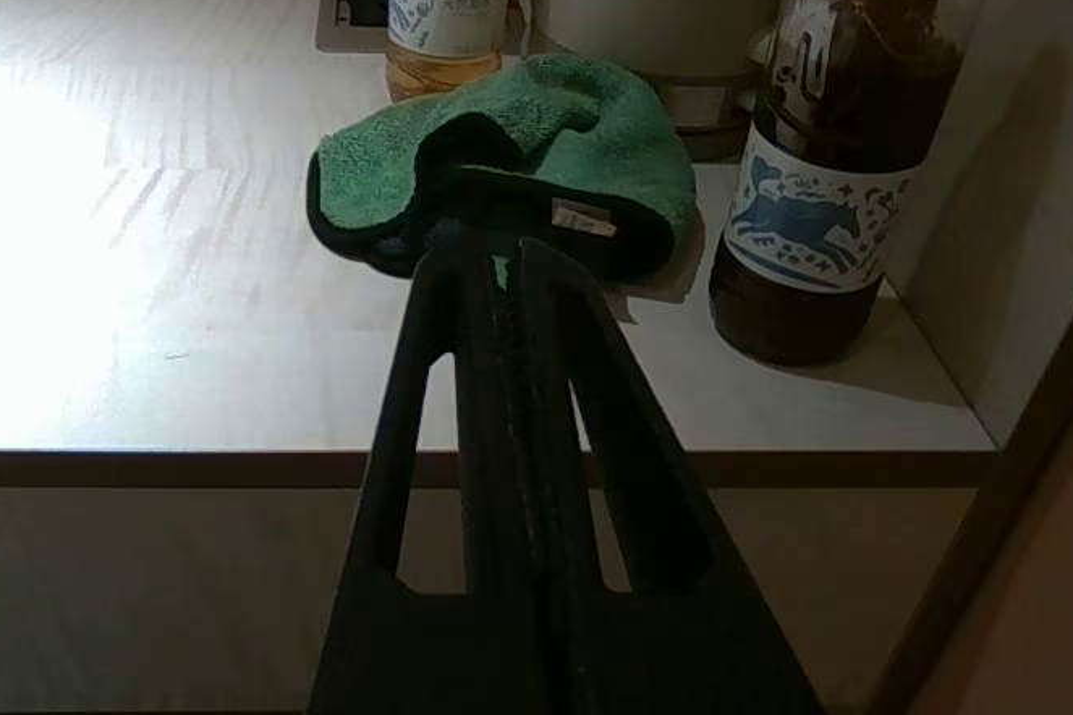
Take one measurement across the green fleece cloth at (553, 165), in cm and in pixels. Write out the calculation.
Physical span ≈ 18.5 cm
Edges: (311, 164), (690, 167)
Apparent span = √((690 - 311)² + (167 - 164)²) = 379 px
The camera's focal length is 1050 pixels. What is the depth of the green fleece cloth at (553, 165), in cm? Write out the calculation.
Depth = focal length × physical span / apparent span = 1050 × 18.5 / 379 = 51.3 cm
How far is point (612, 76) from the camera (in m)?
0.509
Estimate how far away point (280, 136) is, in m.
0.565
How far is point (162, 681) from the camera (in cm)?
44.9
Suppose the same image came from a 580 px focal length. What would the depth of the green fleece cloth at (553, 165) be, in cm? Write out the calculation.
Depth = focal length × physical span / apparent span = 580 × 18.5 / 379 = 28.3 cm
